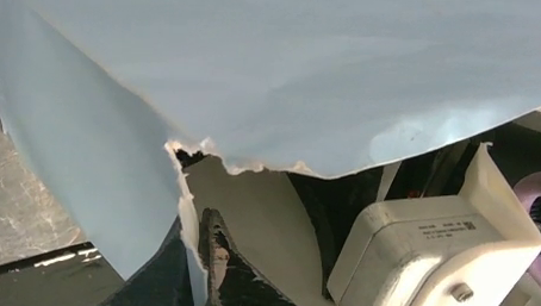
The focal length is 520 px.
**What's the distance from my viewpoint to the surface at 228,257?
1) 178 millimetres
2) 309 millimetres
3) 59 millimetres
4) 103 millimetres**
4

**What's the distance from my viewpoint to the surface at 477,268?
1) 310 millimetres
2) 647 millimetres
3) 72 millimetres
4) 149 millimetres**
4

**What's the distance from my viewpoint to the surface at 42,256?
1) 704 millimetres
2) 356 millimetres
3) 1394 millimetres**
2

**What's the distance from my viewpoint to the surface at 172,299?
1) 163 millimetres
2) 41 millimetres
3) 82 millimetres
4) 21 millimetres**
3

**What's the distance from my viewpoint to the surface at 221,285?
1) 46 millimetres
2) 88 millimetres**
2

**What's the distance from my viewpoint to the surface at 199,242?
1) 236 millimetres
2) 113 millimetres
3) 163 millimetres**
2

